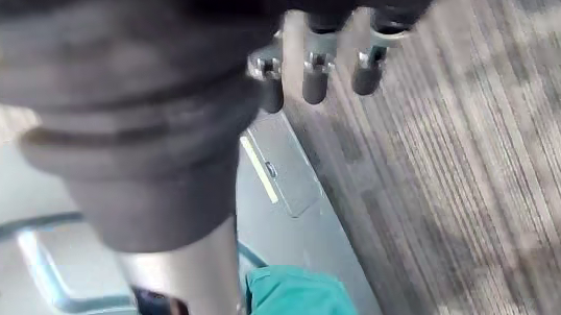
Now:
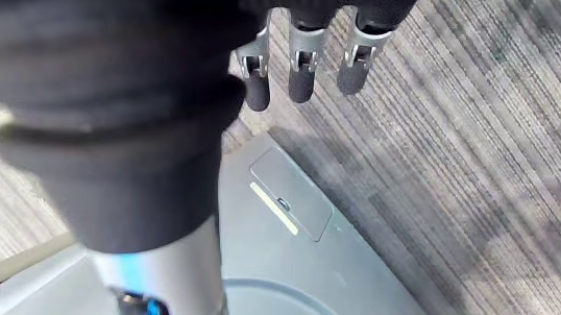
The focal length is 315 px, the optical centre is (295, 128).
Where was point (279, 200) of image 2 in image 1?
[267, 164]
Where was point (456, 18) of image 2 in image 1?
[507, 18]
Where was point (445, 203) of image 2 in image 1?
[440, 217]
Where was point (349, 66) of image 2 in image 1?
moved
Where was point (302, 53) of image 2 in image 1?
moved
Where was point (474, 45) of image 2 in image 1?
[519, 52]
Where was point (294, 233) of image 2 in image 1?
[273, 201]
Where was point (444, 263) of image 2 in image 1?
[422, 280]
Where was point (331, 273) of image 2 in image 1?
[302, 255]
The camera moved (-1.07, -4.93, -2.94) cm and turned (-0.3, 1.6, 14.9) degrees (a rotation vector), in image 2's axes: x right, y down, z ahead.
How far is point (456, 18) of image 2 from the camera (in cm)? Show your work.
In image 1: (507, 18)
Lens distortion: small
Corrected for the turn = (507, 18) rotated by (0.3, -1.6, -14.9) degrees = (460, -31)
Disparity in y = -31 − 18 = -49 px
Pixels from centre = -31 − 128 = -159 px
Depth = (focal length × move down − pixels from centre × move ahead) ÷ disparity = (315 × (-4.93) − (-159) × (-2.94)) ÷ (-49) = (-1552.95 − 467.46) ÷ (-49) = -2020.41 ÷ (-49) = 41.2 cm
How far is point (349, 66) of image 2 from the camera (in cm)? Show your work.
In image 1: it moved, so can't triangulate
Estimated depth ≈ 17.0 cm
